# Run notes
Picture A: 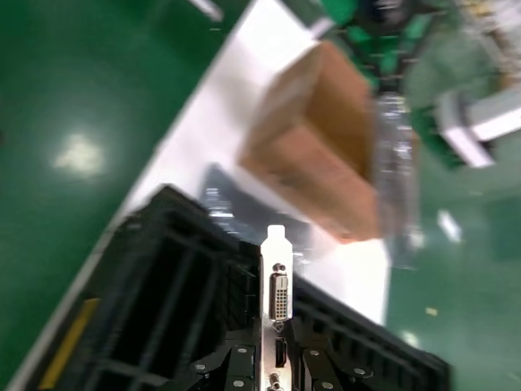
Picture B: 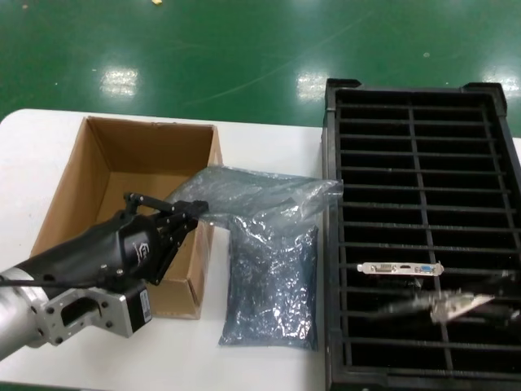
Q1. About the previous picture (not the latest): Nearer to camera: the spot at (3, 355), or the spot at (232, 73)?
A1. The spot at (232, 73).

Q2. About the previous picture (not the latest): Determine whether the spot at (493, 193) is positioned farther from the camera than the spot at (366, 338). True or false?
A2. True.

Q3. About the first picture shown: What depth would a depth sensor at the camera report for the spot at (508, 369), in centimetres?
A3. 274.5 centimeters.

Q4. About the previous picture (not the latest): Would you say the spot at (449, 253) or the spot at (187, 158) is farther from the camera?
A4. The spot at (449, 253).

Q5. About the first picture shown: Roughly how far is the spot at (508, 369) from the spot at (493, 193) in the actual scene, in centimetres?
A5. 174.8 centimeters.

